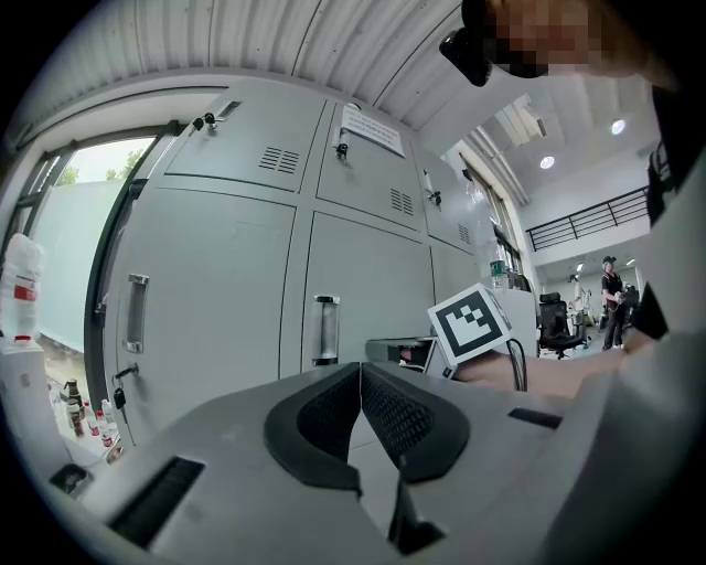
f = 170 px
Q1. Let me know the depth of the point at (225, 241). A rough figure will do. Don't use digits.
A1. two hundred one millimetres

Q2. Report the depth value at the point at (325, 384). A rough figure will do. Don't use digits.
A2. seventy-five millimetres

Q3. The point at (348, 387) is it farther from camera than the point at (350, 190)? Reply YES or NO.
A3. NO

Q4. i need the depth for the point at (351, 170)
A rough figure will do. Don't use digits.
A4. three hundred thirty-one millimetres

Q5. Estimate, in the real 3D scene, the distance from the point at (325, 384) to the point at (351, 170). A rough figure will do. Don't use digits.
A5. three hundred ninety-four millimetres

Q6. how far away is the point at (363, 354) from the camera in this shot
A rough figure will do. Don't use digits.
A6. two hundred sixty-four millimetres

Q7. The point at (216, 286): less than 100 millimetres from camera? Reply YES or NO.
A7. NO

